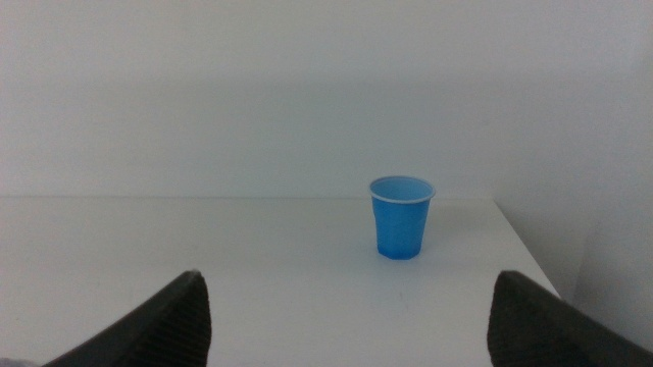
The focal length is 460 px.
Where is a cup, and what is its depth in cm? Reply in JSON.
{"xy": [401, 216], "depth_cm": 47.3}
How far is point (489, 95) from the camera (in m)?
0.593
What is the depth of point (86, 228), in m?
0.590
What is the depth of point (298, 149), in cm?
63.2
